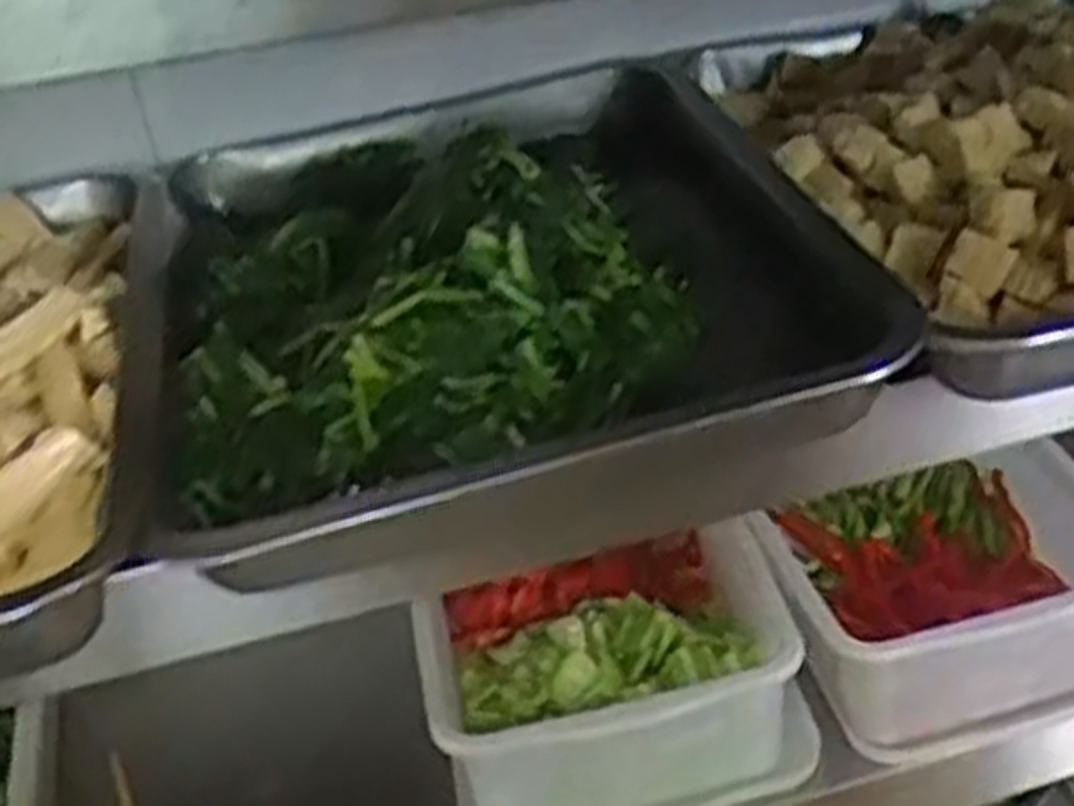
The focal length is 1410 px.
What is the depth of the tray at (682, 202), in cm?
61.3
